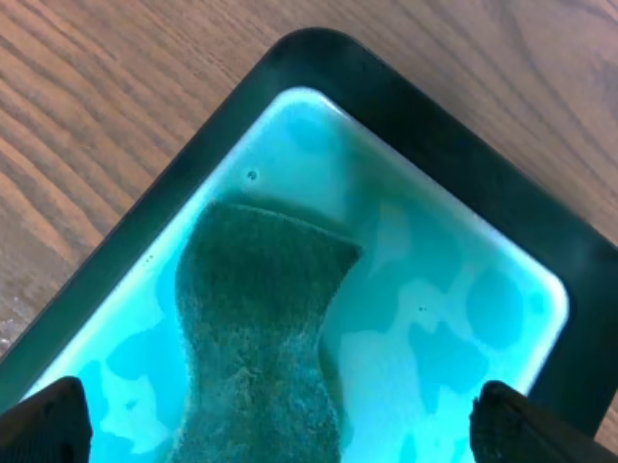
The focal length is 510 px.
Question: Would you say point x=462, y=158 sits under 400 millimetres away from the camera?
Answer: Yes.

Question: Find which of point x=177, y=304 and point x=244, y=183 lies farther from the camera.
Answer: point x=244, y=183

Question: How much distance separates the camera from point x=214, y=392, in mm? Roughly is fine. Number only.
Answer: 175

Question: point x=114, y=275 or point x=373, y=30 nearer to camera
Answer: point x=114, y=275

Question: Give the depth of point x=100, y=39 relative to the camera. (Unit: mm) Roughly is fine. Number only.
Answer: 220

